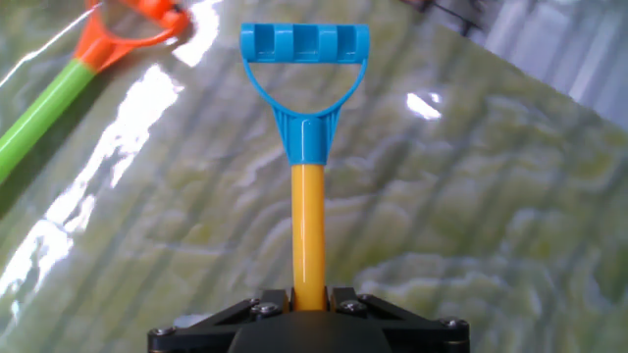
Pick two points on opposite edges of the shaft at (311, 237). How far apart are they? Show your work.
Real size: about 1.1 cm
Opposite edges: (293, 237), (324, 237)
Size in the image = 324 - 293 = 31 px
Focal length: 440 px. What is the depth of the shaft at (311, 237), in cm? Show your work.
Depth = focal length * real size / size in the image = 440 * 1.1 / 31 = 15.6 cm
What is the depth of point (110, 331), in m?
0.35
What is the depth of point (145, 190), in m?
0.36
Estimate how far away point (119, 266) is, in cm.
35.2
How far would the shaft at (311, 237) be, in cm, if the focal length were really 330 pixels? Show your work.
Depth = focal length * real size / size in the image = 330 * 1.1 / 31 = 11.7 cm
